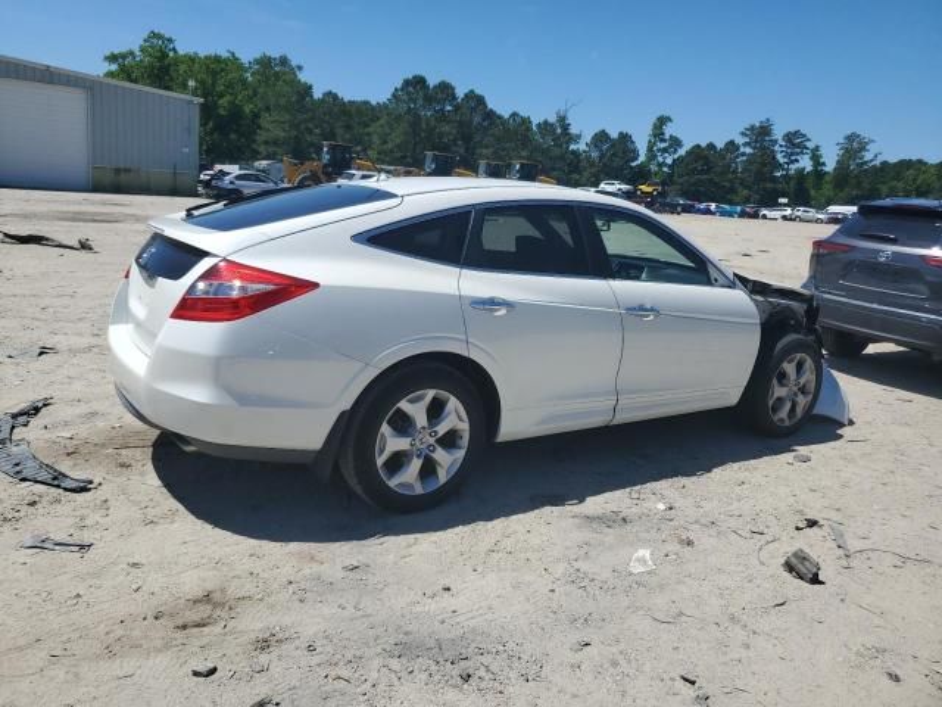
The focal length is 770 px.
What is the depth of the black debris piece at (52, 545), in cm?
331.2
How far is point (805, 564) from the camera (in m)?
3.639
